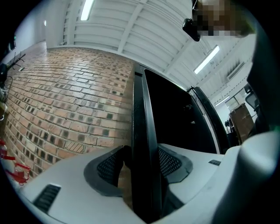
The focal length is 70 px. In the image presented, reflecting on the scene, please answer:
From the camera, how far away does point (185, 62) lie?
1.541 meters

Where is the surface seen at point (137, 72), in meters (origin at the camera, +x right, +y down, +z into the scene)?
(-0.009, -0.102, 0.160)

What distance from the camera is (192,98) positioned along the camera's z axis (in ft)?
1.031

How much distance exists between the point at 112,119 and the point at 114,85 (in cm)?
35.7

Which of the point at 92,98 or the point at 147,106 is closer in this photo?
the point at 147,106

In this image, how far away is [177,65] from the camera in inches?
64.65

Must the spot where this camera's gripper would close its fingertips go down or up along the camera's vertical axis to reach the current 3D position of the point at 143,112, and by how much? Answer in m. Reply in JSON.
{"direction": "up", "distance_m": 0.051}

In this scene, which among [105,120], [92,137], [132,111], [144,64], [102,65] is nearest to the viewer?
[132,111]

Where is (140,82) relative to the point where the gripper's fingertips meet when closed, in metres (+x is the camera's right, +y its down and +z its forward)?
(-0.009, -0.121, 0.036)

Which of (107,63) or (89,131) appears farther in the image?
(107,63)

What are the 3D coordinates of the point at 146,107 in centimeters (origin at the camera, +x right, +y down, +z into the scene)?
(1.0, -0.6, 11.7)

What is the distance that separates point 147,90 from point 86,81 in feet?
2.141

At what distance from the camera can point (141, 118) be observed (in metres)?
0.106

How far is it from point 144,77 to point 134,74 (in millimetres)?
27

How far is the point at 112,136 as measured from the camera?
14.66 inches

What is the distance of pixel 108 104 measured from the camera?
468mm

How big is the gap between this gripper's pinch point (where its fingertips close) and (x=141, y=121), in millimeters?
38

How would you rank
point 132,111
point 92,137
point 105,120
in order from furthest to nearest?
point 105,120
point 92,137
point 132,111

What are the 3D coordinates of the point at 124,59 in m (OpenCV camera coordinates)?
(-0.309, -0.995, 1.060)

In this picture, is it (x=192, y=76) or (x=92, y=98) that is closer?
(x=92, y=98)

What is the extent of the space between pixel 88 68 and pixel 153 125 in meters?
0.937

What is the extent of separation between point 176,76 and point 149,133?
2530 millimetres

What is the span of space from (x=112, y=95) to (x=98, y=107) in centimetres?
16.0

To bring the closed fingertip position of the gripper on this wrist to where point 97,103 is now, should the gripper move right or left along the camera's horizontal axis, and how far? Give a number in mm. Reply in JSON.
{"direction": "left", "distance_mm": 324}

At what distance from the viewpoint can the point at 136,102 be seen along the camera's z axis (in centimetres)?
11.8

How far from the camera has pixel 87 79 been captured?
1.618ft

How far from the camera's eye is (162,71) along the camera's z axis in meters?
1.853
